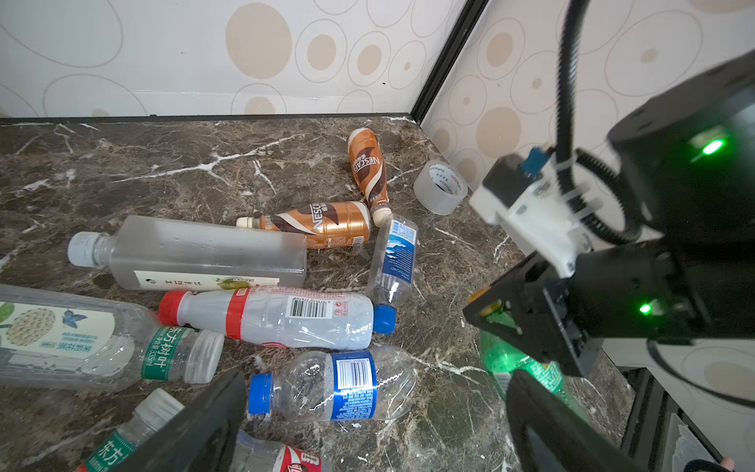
Camera view: the frosted bottle seen at (196, 253) left or right of the gripper?
=> left
Camera view: the red-capped bottle seen at (269, 315) left or right of the gripper?
=> left
Camera view: the blue label seen at (338, 386) left or right of the gripper?
=> left
Please report the distance between the lens and the frosted bottle seen at (196, 253). [metres] Just the number.
=> 0.257
Given the gripper's current pointing direction, how far ahead of the fingertips is the blue label seen at (338, 386) (metres)? Just the number.
=> 0.096
